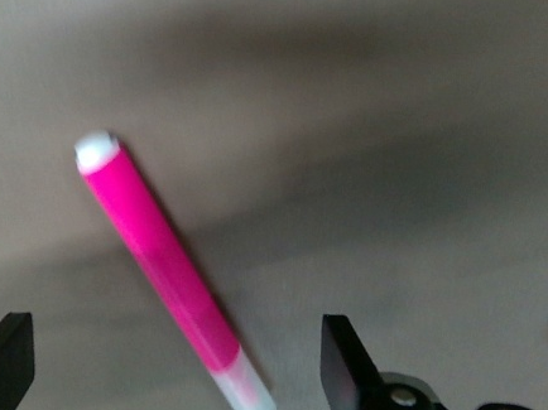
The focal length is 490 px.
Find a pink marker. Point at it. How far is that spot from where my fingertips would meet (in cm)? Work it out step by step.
Where the fingertips would meet: at (179, 325), depth ≈ 16.4 cm
Pink marker: at (109, 172), depth ≈ 16.0 cm
Ahead = object depth - fingertip depth = 16.0 - 16.4 = -0.4 cm
Right of the fingertips ≈ -2.2 cm
Down from the fingertips ≈ -5.2 cm
Straight-line distance = sqrt(ahead^2 + right^2 + down^2) = sqrt((-0.4)^2 + (-2.2)^2 + (-5.2)^2) = 5.7 cm
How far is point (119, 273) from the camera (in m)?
0.185
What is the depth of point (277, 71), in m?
0.157
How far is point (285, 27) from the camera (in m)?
0.152
